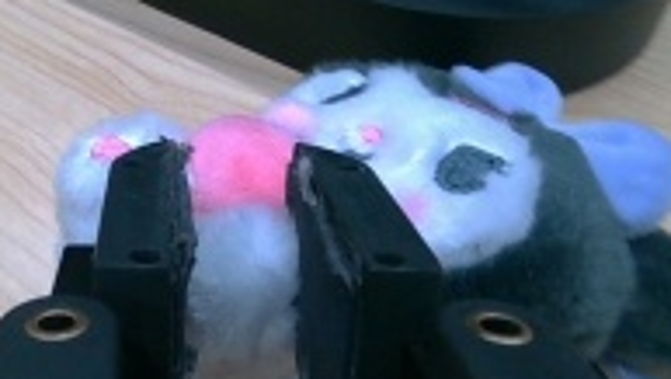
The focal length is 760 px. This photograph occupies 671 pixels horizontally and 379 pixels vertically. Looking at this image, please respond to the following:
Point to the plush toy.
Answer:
[411,196]

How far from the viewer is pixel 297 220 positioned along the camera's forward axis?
98 mm

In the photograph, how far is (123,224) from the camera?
81 mm

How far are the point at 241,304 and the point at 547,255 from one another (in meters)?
0.04

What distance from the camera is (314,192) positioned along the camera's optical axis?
0.315ft

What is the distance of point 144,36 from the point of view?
23.1 cm

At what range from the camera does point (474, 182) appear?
0.348 ft

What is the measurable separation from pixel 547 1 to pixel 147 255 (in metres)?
0.21

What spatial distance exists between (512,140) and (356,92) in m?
0.03

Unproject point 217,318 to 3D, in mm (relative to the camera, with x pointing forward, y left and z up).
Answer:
(92, 15, -16)

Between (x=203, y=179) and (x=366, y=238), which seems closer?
(x=366, y=238)

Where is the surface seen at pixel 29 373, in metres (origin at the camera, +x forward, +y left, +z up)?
(0.060, 0.026, -0.016)

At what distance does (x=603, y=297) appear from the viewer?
10.9 cm

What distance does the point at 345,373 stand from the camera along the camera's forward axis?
8.0 centimetres

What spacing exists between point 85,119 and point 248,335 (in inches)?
4.99

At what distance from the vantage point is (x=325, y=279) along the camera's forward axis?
86mm

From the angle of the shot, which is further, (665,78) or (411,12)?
(665,78)

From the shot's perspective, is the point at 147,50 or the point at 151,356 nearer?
the point at 151,356
